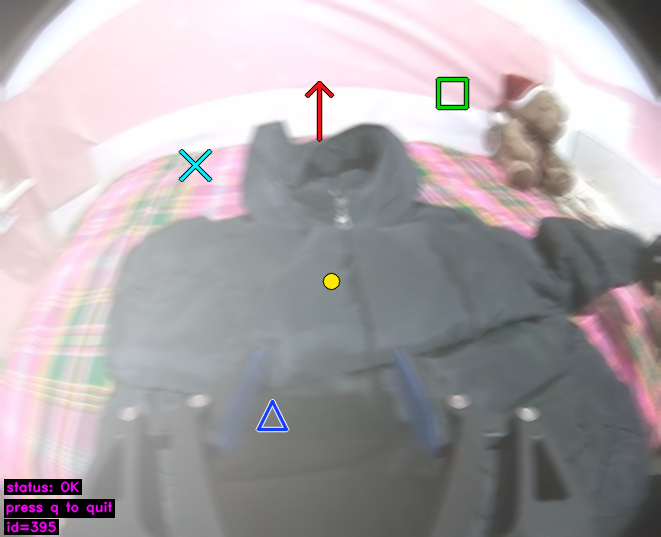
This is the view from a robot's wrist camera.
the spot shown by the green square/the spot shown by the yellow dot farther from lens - The spot shown by the green square
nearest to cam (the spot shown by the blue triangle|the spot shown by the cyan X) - The spot shown by the blue triangle
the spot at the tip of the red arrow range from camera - 53.7 centimeters
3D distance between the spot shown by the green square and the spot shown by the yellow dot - 82.4 centimeters
